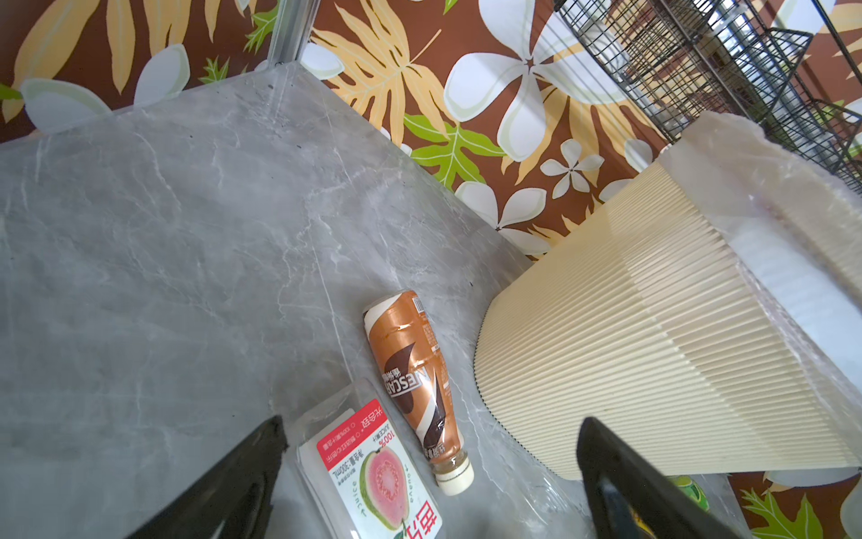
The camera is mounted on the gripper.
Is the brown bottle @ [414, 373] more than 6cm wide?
No
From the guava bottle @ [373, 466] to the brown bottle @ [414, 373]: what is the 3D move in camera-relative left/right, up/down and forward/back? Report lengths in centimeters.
2.5cm to the right, 4.0cm up, 5.5cm forward
